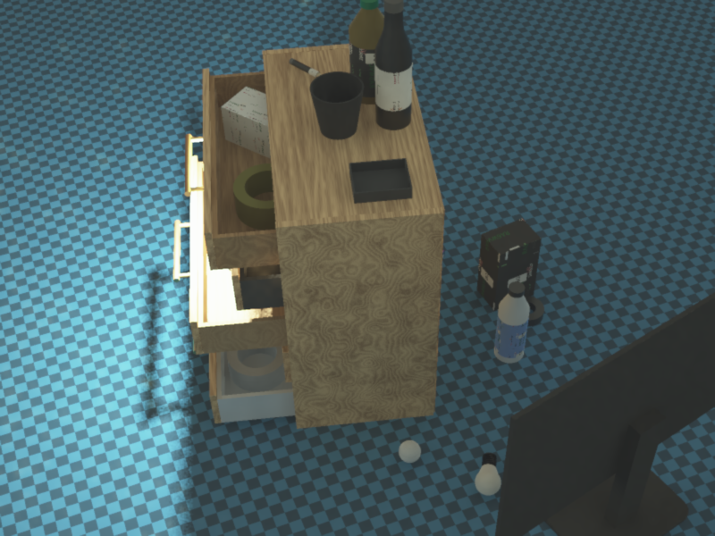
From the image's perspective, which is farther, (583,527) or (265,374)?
(265,374)

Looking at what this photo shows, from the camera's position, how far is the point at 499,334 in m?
2.051

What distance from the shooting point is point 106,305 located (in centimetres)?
222.1

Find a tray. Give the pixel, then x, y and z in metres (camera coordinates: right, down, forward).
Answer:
(380, 180), at (0.036, -0.137, 1.691)

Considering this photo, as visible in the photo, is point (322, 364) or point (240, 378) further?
point (240, 378)

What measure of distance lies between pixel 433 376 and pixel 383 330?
0.166 metres

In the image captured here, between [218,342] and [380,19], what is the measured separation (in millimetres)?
604

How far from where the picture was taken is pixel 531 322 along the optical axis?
2145 mm

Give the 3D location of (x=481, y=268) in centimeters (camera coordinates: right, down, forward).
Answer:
(25.0, 0.1, 216.9)

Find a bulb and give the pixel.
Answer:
[488, 475]

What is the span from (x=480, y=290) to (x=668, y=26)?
114.3 cm

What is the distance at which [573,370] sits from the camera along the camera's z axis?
2.073 metres

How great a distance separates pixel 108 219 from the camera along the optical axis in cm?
240.5

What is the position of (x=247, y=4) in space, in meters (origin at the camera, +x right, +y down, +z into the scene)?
(-0.311, -0.741, 3.019)

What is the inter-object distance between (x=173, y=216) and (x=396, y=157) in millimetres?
825

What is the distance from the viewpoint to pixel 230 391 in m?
2.034

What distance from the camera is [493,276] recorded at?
6.982ft

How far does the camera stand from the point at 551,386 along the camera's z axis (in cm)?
204.7

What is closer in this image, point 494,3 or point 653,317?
point 653,317
